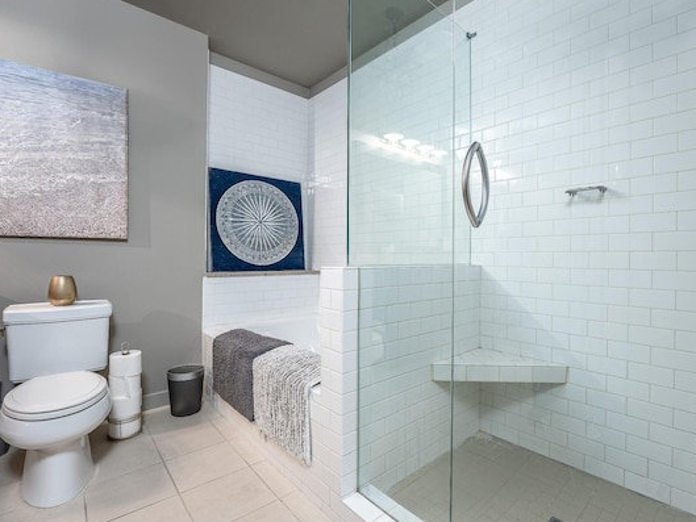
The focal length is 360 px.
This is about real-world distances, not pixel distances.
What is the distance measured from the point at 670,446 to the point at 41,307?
3.14 m

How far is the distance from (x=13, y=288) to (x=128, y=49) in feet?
5.38

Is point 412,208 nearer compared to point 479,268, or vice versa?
point 412,208

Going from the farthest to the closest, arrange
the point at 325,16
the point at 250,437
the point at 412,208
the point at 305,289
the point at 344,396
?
the point at 305,289, the point at 325,16, the point at 250,437, the point at 412,208, the point at 344,396

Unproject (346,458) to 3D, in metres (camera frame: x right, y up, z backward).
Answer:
(0.00, -0.79, -1.42)

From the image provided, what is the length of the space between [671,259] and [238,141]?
302 centimetres

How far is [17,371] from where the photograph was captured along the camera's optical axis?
1922 mm

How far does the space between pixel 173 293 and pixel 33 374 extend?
2.79 ft

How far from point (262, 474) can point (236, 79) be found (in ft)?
9.65

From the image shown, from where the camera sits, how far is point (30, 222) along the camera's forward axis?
2.16 metres

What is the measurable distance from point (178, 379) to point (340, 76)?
9.03 ft

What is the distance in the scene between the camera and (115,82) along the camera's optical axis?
7.93 ft

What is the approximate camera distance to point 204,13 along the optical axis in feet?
8.37

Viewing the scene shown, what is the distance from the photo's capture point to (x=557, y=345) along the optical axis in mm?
1817

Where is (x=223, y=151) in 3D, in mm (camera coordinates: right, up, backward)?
(-1009, 893, -3006)

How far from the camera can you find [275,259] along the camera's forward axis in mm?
3207

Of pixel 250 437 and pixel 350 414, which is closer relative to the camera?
pixel 350 414

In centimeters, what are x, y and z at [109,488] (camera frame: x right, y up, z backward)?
(-107, -104, -170)

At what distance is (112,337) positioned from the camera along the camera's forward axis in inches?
94.9

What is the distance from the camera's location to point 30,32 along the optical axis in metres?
2.19

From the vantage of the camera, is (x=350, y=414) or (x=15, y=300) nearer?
(x=350, y=414)

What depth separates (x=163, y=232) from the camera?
2.59 meters

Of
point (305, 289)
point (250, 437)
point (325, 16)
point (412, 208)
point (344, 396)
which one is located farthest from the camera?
point (305, 289)
